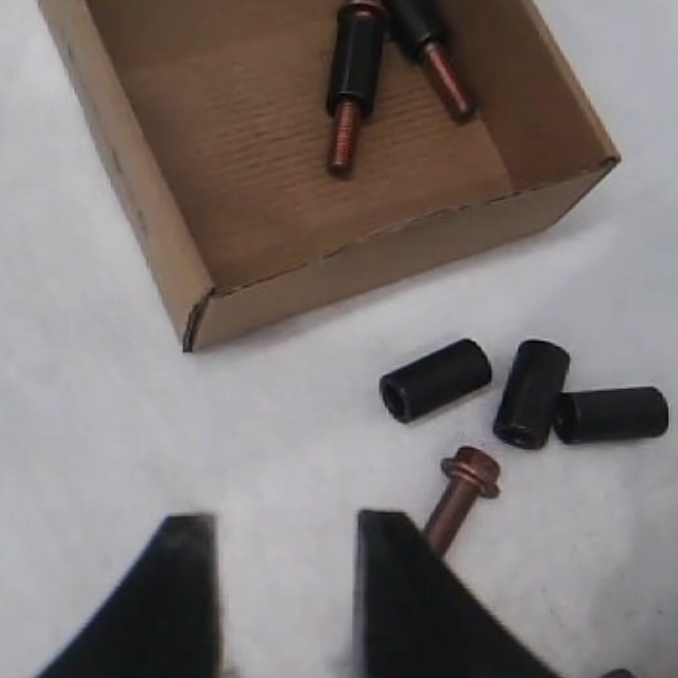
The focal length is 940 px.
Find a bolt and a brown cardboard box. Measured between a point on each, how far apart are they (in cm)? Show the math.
Bolt: pixel (362, 16), depth: about 34.8 cm
Brown cardboard box: pixel (189, 12), depth: about 35.5 cm
Offset across the image: about 6.5 cm
Depth offset = 35.5 - 34.8 = 0.7 cm
Straight-line distance = sqrt(offset across the image^2 + depth offset^2) = sqrt(6.5^2 + 0.7^2) = 6.5 cm
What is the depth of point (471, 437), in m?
0.32
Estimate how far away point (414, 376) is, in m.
0.30
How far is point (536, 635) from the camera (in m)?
0.30
